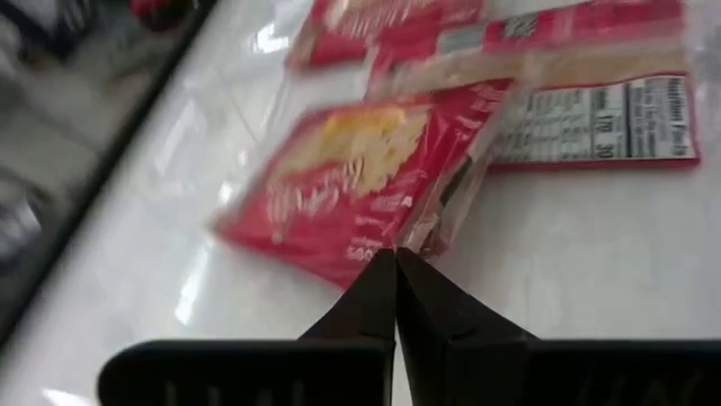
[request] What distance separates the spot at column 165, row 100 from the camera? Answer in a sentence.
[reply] The camera's distance to the spot at column 165, row 100 comes out to 40.4 centimeters.
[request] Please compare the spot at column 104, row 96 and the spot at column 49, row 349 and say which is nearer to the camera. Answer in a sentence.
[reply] The spot at column 104, row 96 and the spot at column 49, row 349 differ in depth, and the closer of them is the spot at column 49, row 349.
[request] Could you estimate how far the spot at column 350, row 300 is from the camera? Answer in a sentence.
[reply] The spot at column 350, row 300 sits 7.3 centimeters from the camera.
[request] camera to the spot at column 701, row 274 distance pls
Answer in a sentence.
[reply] In camera coordinates, the spot at column 701, row 274 has a depth of 11.5 centimeters.
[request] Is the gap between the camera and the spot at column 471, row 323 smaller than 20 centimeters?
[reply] Yep.
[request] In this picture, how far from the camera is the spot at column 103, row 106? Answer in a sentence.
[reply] The camera is separated from the spot at column 103, row 106 by 333.4 centimeters.
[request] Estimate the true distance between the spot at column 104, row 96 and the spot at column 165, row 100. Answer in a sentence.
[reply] Measured in 3D, the distance from the spot at column 104, row 96 to the spot at column 165, row 100 is 396.9 centimeters.
